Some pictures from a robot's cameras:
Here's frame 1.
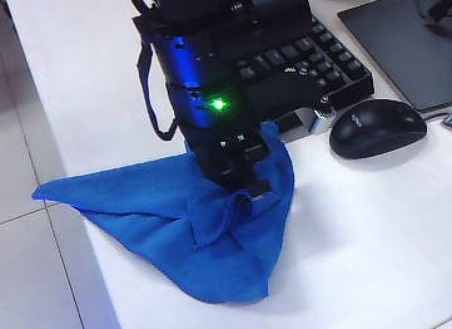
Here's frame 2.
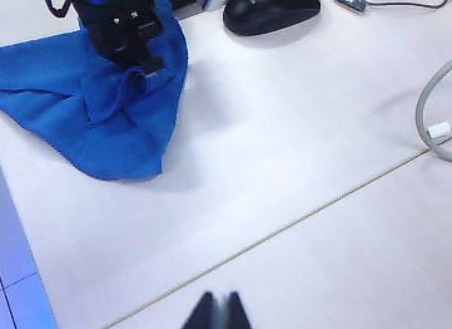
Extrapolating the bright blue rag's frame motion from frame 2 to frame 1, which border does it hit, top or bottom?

bottom

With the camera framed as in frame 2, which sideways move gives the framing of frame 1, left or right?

left

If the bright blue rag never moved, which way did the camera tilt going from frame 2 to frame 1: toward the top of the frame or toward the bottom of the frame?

toward the top of the frame

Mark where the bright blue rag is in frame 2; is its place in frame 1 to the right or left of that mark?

right

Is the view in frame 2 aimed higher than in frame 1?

no

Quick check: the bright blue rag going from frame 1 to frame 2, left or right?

left

